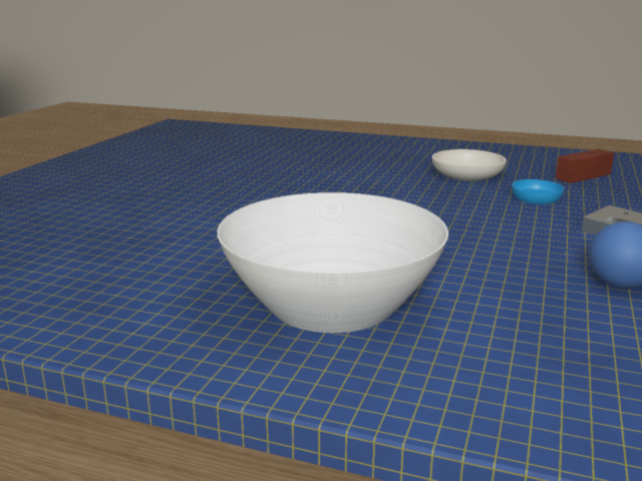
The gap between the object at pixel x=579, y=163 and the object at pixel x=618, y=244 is 286 millimeters.
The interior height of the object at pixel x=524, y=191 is 11 millimeters.
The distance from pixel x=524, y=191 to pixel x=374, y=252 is 280 millimeters.
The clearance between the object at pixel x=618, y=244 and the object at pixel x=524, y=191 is 189 millimeters.
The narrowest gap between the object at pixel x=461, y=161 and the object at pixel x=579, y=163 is 65 millimeters.
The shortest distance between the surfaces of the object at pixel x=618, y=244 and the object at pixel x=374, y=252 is 137 millimeters.
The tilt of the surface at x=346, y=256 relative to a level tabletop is 54°.
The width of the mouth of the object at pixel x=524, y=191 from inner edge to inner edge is 57 millimeters.
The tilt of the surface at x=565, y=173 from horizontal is 90°.
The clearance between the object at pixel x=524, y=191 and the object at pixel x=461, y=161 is 41 millimeters.
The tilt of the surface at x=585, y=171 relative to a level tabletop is 90°.
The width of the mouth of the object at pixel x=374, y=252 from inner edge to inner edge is 176 millimeters.
